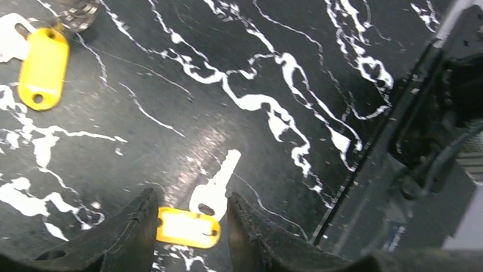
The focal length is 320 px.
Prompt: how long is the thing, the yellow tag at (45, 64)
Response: About 5.0 cm.

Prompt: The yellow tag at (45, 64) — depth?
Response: It's roughly 18.3 cm from the lens.

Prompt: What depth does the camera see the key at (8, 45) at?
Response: Looks like 18.2 cm.

